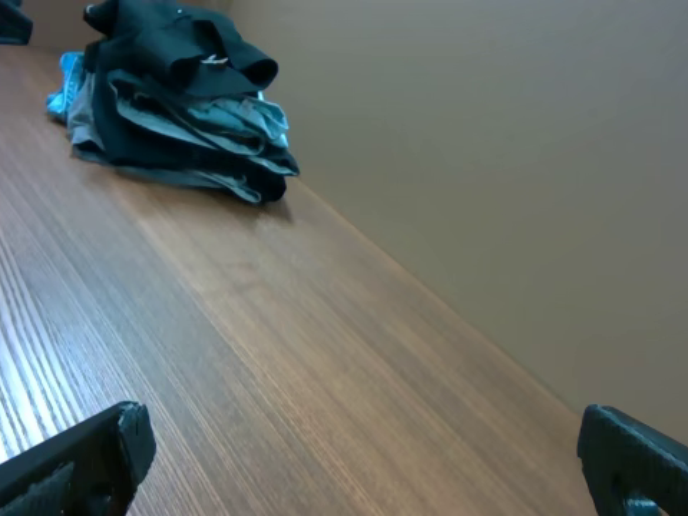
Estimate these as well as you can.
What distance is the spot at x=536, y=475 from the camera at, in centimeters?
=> 43.2
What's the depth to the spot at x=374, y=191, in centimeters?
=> 75.7
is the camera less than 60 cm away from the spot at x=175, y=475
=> Yes
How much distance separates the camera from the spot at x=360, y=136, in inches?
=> 30.2
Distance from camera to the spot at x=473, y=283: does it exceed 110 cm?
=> No
